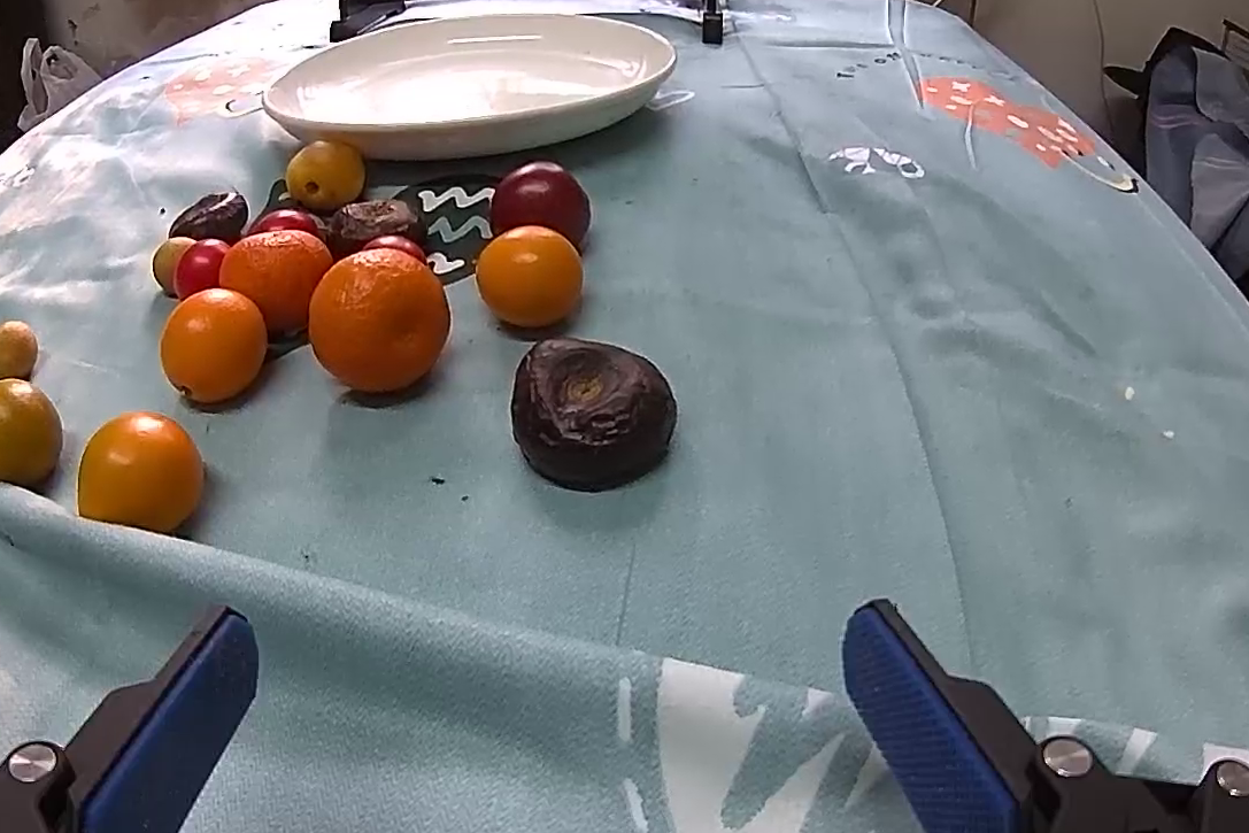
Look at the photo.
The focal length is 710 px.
Is the wrinkled dark-brown fruit at [591, 408] wider than what fits between fingers that open to 2 centimetres? Yes or no? -> Yes.
Which side of the image would the wrinkled dark-brown fruit at [591, 408] move toward on its way to the yellow fruit at [9, 423], the left or the right? -> left
Image question: is the white plate at [462, 86] up or down from the wrinkled dark-brown fruit at [591, 408]? -> up
quick depth q: does the wrinkled dark-brown fruit at [591, 408] need to go farther from the cam or closer to the cam to get to the white plate at [462, 86]? -> farther
Relative to the yellow fruit at [9, 423], which way is the white plate at [462, 86] in the photo: right or left? -> right
Within the camera frame, is the white plate at [462, 86] situated up or down from the yellow fruit at [9, 423]? -> up
Looking at the white plate at [462, 86], would the yellow fruit at [9, 423] have to come closer to the camera or go farther from it to end up there? -> farther
